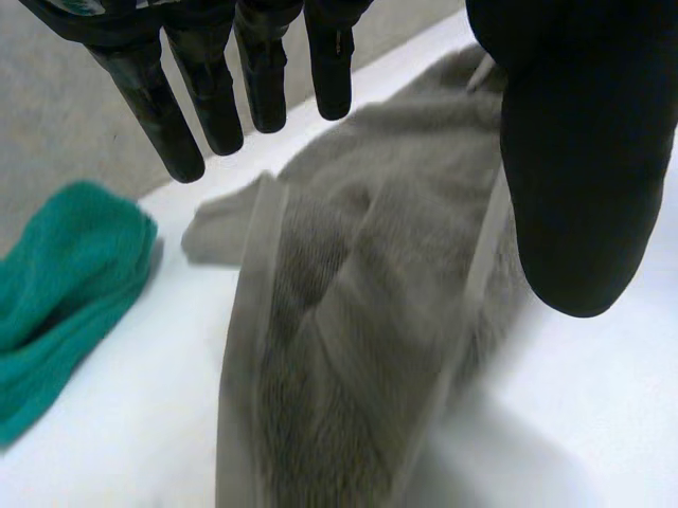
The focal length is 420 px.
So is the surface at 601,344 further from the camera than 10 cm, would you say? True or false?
True.

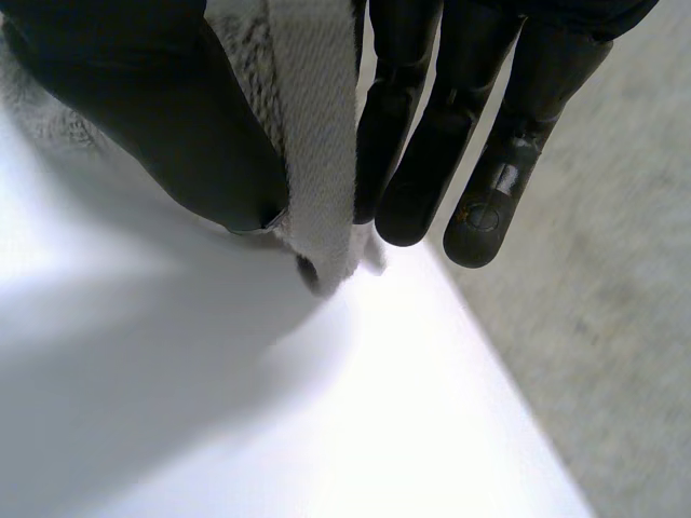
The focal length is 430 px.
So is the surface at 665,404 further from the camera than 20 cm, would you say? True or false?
True.

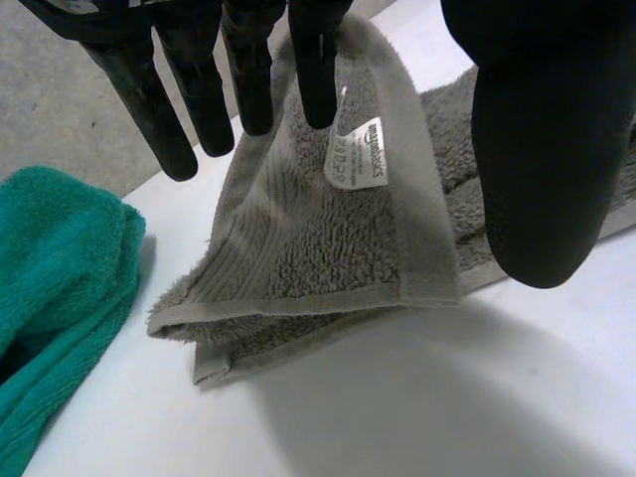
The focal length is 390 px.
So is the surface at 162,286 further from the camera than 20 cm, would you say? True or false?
True.

